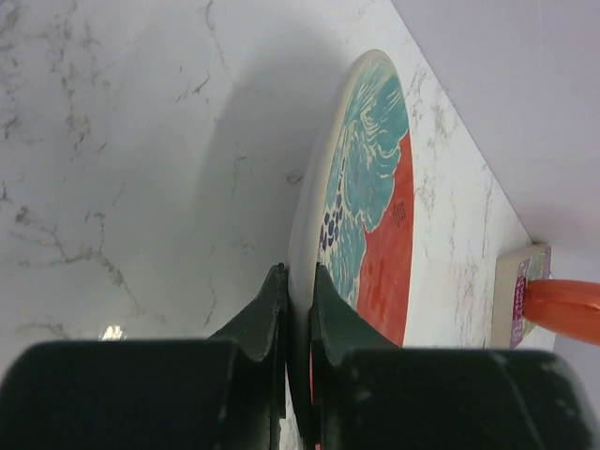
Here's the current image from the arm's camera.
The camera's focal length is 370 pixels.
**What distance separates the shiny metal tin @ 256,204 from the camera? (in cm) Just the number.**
shiny metal tin not visible

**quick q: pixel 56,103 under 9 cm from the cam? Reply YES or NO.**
NO

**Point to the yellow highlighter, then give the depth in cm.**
yellow highlighter not visible

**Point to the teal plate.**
370,178

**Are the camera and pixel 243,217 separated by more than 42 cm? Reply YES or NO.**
NO

